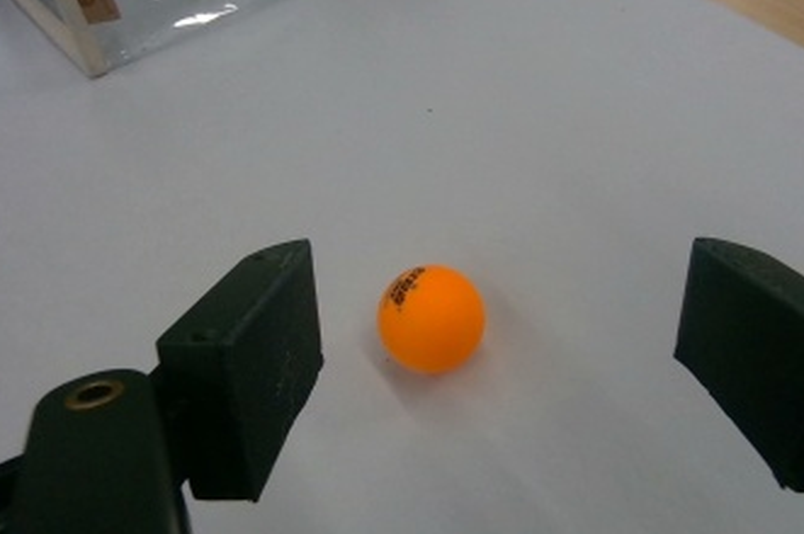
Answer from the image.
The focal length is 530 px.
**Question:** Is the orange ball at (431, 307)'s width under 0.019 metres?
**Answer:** Nope.

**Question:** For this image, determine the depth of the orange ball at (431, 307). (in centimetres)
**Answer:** About 18 centimetres from the camera.

